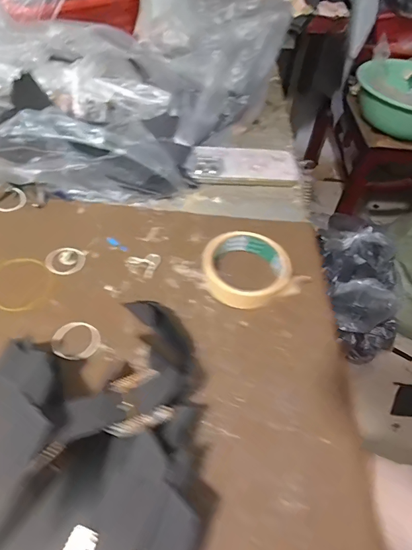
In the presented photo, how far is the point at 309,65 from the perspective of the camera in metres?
1.28

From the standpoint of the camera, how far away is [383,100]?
958 millimetres

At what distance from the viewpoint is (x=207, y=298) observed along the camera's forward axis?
0.41 meters

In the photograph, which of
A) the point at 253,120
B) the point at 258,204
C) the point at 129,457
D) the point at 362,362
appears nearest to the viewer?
the point at 129,457

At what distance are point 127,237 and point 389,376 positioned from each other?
101.2 centimetres

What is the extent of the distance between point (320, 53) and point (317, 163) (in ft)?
1.95

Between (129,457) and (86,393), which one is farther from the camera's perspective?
(86,393)

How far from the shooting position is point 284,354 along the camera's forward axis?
0.37 metres

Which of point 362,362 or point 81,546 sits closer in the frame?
point 81,546

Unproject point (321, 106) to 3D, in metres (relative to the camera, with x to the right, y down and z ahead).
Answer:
(0.443, -0.647, 1.434)

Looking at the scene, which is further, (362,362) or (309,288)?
(362,362)

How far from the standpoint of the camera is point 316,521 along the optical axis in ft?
0.94

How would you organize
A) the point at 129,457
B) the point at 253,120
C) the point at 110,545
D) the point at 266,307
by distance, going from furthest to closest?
the point at 253,120
the point at 266,307
the point at 129,457
the point at 110,545

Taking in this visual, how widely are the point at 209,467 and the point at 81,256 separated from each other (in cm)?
25.9

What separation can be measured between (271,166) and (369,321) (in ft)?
2.16

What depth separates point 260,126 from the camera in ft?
2.10

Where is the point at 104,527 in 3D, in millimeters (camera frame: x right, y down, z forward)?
(-64, 159, 238)

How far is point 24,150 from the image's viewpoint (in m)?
0.43

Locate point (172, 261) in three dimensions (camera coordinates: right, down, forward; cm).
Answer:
(-3.9, -1.6, 43.2)

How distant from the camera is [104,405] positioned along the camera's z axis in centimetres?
28.8

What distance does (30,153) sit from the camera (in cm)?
43.5

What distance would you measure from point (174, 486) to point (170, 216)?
312 mm

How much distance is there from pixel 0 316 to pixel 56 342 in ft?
0.22
